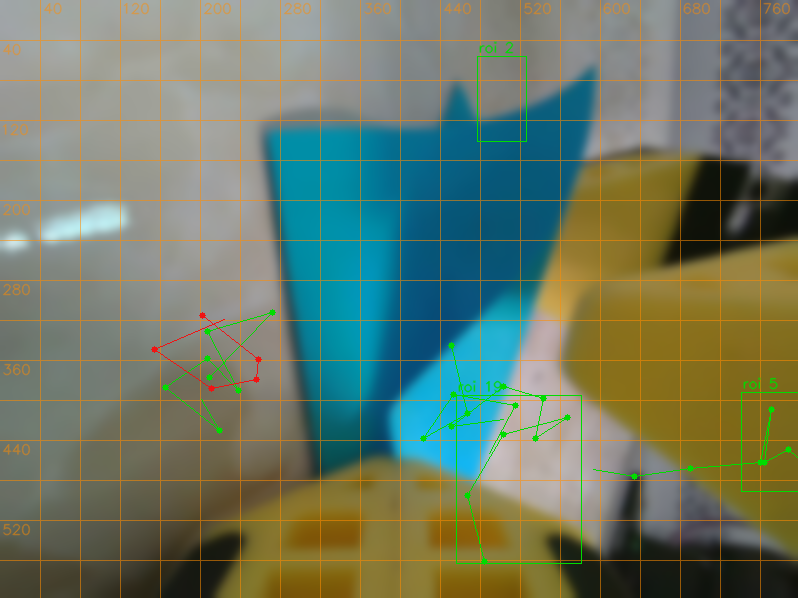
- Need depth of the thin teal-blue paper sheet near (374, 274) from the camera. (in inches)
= 3.5
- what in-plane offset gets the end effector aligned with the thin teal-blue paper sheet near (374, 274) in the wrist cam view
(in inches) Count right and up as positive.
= [-0.2, +1.5]
